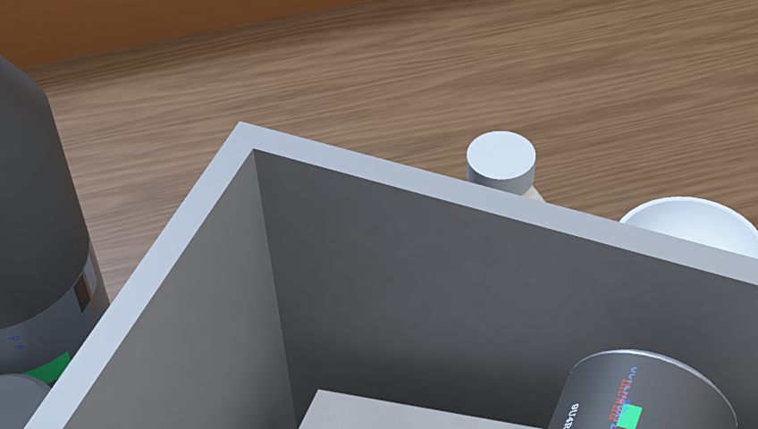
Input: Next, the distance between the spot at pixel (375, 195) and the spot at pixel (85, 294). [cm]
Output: approximately 15.1 centimeters
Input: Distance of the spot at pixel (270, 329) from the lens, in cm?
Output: approximately 61.9 centimeters
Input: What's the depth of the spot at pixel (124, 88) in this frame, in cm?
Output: approximately 90.8 centimeters
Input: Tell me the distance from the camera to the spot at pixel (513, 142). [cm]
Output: approximately 58.8 centimeters
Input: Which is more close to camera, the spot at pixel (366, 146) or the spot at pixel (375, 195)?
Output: the spot at pixel (375, 195)
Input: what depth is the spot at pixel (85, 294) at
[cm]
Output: approximately 59.8 centimeters
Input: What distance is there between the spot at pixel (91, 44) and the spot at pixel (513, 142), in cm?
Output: approximately 43.7 centimeters
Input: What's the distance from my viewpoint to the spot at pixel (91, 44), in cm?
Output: approximately 92.9 centimeters
